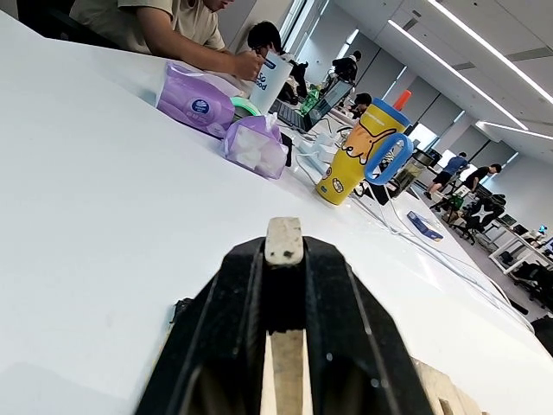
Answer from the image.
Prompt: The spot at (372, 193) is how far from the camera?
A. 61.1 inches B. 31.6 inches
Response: B.

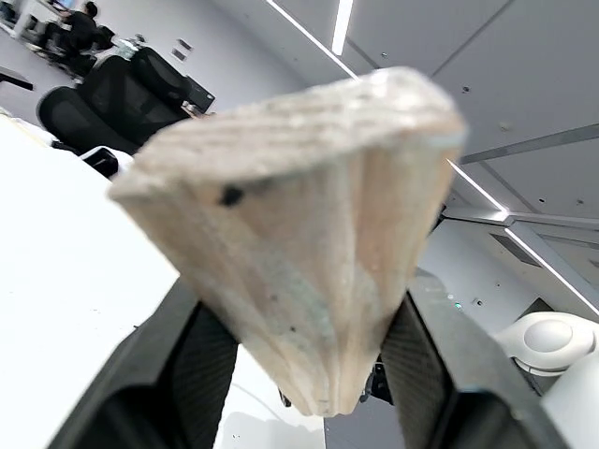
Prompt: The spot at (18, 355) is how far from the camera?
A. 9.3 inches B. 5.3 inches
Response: A.

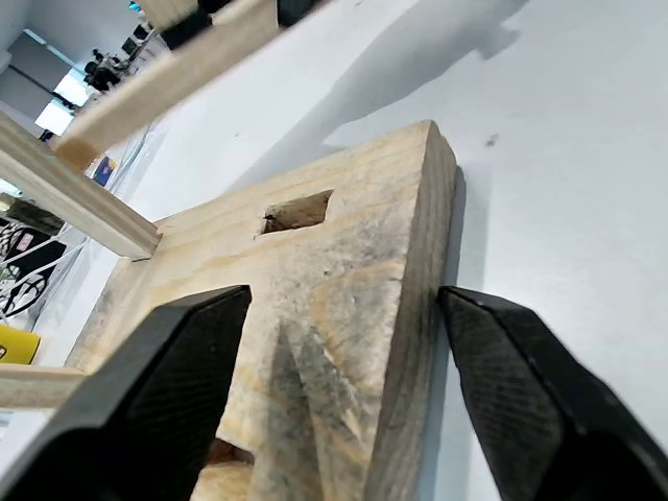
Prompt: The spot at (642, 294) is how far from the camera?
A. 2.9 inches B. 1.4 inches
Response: A.

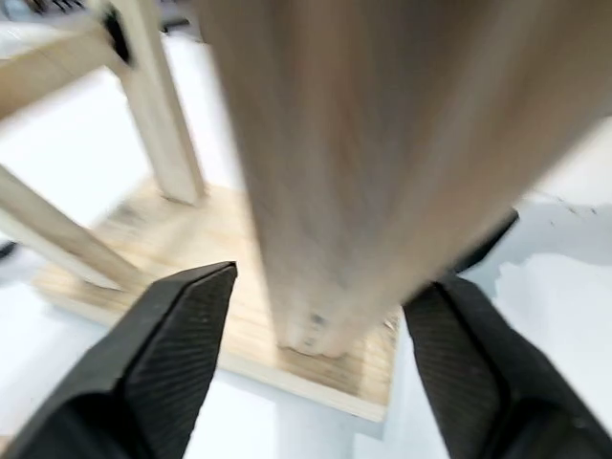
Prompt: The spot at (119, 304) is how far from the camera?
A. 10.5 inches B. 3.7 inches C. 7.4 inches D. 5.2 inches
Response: C.

